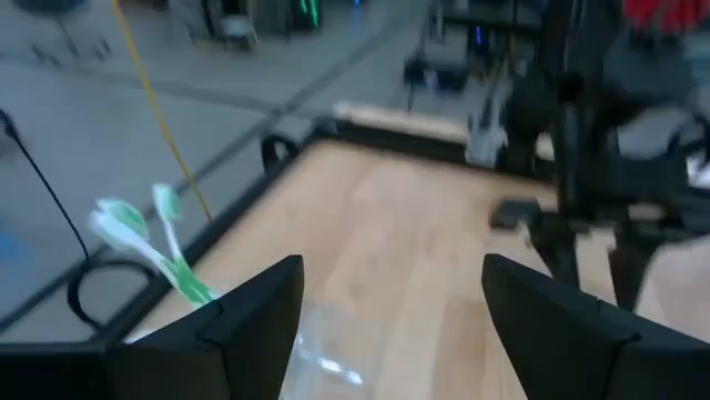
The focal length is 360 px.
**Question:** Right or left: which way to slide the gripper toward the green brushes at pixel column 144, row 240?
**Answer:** left

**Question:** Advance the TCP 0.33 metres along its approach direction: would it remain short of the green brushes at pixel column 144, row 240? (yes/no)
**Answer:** no

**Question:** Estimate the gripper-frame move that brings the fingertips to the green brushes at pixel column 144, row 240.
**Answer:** left: 0.173 metres; down: 0.064 metres; forward: 0.149 metres

